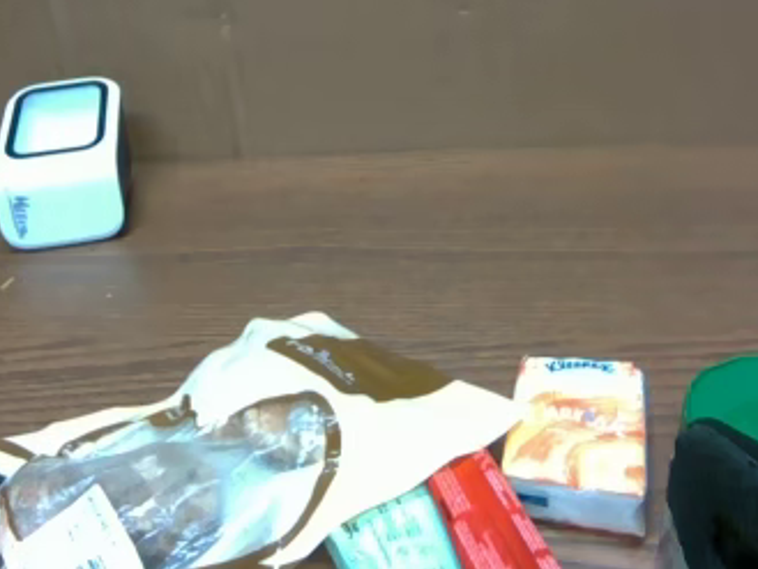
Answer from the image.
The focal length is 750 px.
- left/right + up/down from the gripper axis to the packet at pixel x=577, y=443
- 4.0 in right, then 5.7 in down
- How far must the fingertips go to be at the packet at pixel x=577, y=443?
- 9.2 in
